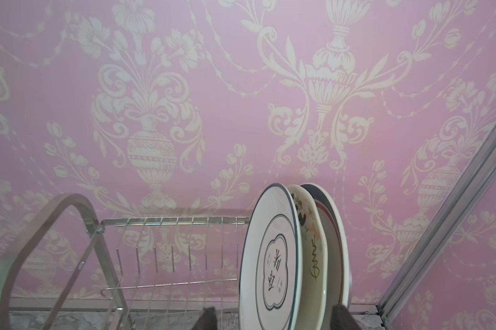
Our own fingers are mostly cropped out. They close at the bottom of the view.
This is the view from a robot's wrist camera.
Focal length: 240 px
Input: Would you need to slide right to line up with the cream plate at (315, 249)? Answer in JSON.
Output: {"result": true}
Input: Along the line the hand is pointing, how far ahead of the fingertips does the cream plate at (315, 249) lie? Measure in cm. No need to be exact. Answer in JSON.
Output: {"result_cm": 11}
